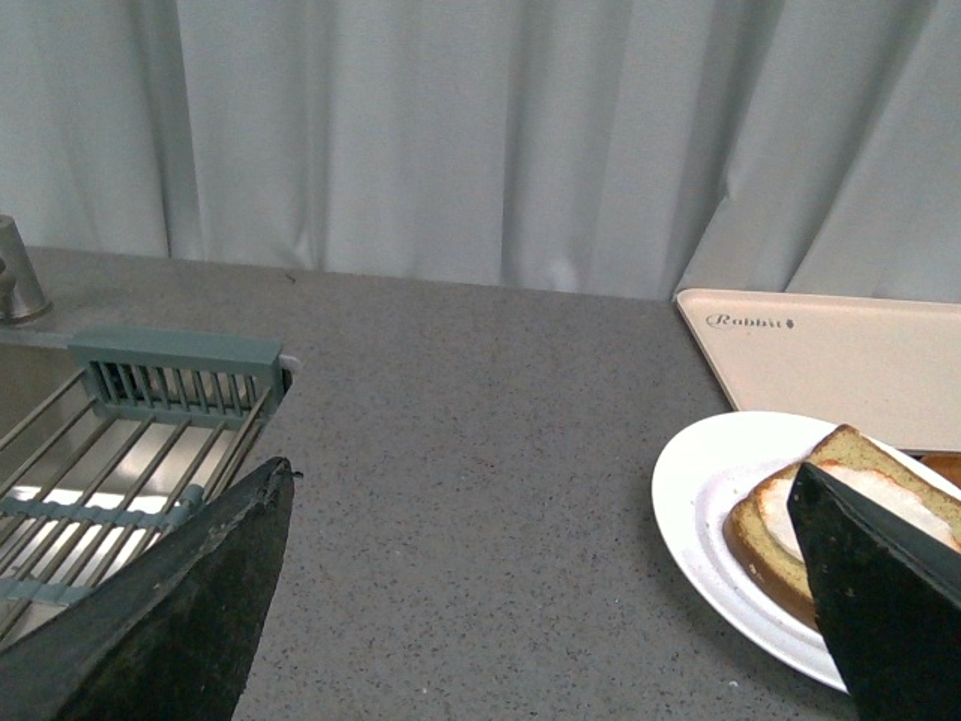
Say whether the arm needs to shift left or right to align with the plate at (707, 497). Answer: Right!
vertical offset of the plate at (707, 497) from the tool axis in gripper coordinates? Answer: It's 0.218 metres down in the gripper's frame.
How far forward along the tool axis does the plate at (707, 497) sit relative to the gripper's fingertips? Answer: The plate at (707, 497) is 0.235 metres ahead.
